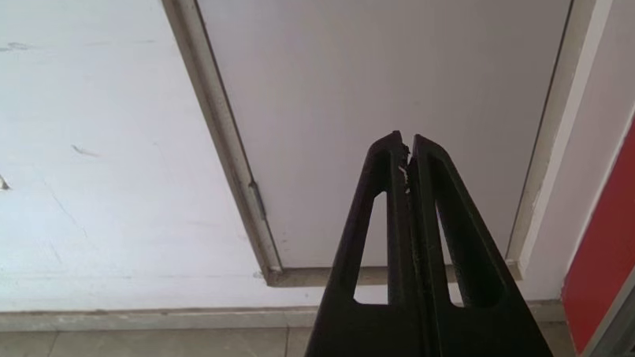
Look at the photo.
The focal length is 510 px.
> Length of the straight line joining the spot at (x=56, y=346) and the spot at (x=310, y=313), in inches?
Around 26.0 inches
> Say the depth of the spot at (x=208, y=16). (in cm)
Around 72.6 centimeters
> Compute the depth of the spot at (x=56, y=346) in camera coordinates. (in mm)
Around 1356 millimeters
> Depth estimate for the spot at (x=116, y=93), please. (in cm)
Around 79.6 centimeters
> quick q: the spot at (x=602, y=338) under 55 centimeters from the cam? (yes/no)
No
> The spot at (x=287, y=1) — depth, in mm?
Around 699 millimeters
